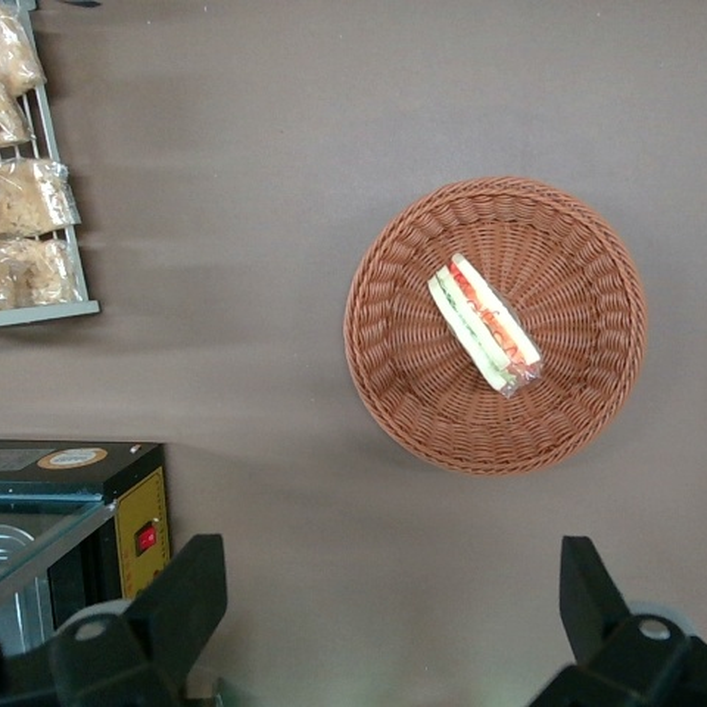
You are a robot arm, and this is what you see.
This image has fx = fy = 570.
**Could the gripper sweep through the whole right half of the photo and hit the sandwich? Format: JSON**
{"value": "yes"}

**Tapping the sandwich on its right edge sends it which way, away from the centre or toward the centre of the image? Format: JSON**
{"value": "toward the centre"}

